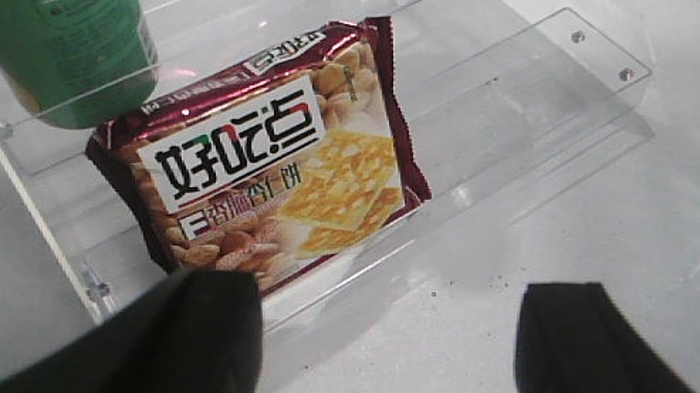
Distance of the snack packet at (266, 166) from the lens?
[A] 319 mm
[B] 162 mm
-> A
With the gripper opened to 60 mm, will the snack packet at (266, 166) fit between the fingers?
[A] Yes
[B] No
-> B
